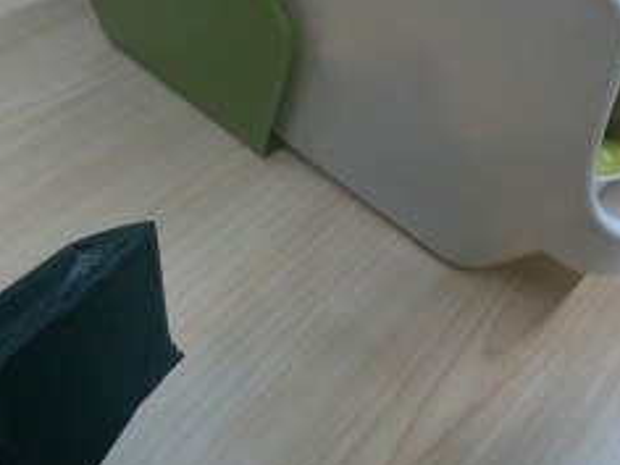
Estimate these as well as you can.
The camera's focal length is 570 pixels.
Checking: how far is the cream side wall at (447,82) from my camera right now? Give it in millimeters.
about 135 millimeters
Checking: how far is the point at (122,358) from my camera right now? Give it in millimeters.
about 77 millimeters
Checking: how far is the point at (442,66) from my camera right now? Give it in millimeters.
about 133 millimeters
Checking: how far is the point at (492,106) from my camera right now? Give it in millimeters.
about 129 millimeters
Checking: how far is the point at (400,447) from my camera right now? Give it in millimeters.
about 156 millimeters
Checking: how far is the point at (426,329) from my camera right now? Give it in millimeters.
about 177 millimeters
